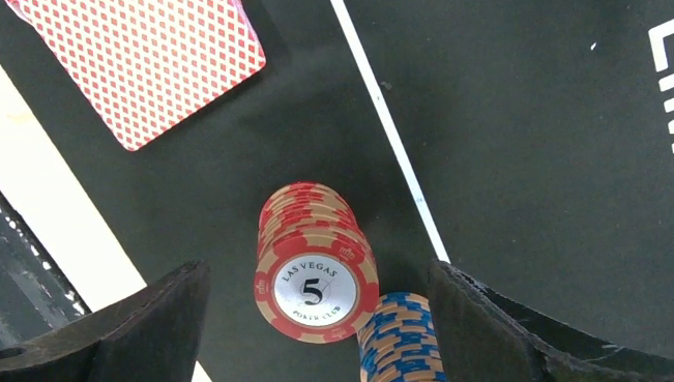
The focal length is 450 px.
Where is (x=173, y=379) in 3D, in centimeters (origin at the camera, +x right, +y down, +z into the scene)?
(-4.1, 4.7, 10.9)

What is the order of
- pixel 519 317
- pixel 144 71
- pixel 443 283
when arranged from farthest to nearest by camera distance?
pixel 144 71 → pixel 443 283 → pixel 519 317

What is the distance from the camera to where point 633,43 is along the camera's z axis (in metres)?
0.16

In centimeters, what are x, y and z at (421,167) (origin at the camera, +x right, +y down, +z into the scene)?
(3.3, -0.9, 18.0)

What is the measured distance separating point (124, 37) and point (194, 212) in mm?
74

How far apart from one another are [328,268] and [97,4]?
114mm

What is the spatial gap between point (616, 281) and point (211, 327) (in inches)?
7.17

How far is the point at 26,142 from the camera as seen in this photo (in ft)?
0.60

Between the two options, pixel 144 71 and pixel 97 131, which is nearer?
pixel 144 71

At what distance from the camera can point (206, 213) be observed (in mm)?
191

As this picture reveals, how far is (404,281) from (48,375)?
15.5 centimetres

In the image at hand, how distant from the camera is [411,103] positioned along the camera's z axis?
17.3 centimetres

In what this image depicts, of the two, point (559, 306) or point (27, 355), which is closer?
point (27, 355)

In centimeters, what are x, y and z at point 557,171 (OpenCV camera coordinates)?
(8.6, -0.7, 17.8)

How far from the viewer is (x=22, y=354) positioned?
7.1 cm

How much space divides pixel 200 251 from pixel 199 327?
0.225 ft

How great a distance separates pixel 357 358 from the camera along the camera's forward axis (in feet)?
0.70

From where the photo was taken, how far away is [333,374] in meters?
0.22

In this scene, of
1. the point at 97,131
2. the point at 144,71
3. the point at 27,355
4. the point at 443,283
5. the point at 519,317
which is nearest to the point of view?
the point at 27,355

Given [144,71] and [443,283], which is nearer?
[443,283]

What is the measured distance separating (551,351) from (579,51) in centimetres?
12.7

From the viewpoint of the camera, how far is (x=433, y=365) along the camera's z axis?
0.15 meters

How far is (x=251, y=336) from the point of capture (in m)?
0.21
